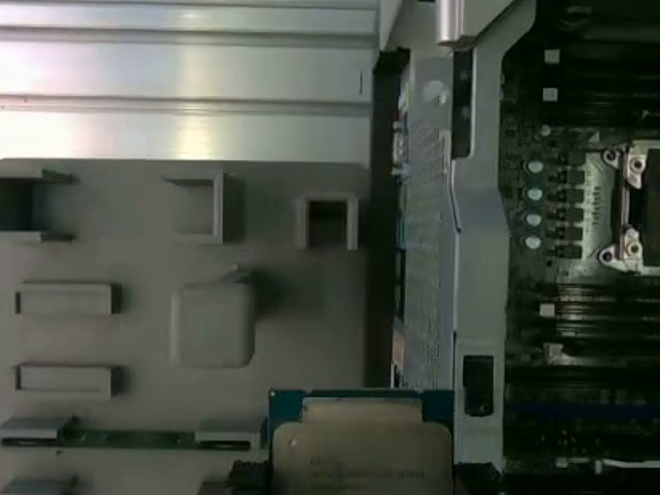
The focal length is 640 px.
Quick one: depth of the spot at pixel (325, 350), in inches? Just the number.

14.4

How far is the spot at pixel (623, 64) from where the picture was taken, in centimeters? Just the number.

35.2

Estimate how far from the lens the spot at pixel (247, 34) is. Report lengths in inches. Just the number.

14.4

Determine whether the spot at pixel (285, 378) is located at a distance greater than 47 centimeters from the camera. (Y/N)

N.

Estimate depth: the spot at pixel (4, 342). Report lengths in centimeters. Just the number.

36.0

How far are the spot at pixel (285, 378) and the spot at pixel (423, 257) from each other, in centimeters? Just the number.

14.0

